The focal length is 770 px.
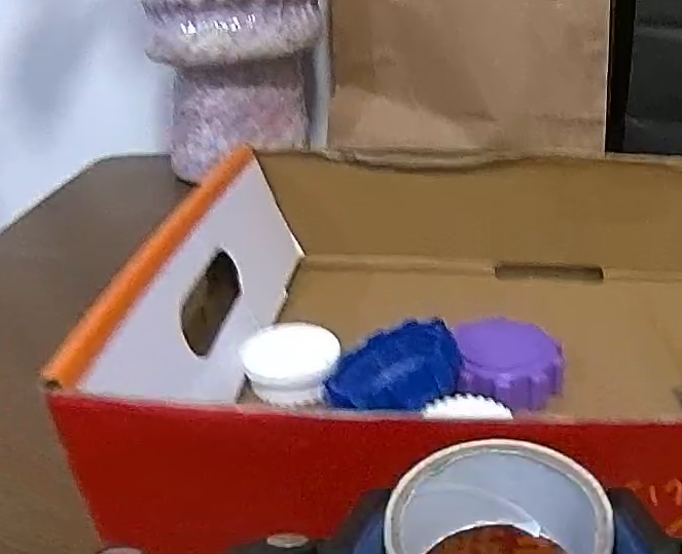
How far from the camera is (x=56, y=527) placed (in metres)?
0.253

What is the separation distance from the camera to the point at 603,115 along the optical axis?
1.674 feet

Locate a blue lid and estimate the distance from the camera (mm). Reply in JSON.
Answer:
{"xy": [394, 368], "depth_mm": 284}

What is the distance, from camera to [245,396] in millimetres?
313

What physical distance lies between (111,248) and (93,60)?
273 millimetres

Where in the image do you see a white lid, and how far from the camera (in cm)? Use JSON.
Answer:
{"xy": [291, 357], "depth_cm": 31.2}

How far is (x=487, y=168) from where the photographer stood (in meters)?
0.386

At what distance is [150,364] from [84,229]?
282 mm

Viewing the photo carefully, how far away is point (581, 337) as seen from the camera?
0.345m

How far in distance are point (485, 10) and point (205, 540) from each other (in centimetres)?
41.4

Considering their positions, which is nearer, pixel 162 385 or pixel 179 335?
pixel 162 385

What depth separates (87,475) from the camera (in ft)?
0.702

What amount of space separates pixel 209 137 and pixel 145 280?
11.59 inches

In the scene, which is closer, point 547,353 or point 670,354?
point 547,353

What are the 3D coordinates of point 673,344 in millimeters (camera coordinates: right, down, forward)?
(154, 31, 334)

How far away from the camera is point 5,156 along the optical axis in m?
0.722

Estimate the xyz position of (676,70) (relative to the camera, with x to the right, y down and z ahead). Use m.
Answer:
(0.213, -0.138, 0.453)

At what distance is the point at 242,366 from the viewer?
31.7 centimetres

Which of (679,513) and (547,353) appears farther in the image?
(547,353)

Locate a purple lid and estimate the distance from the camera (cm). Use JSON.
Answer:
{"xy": [511, 357], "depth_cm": 30.1}

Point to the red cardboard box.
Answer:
[402,466]
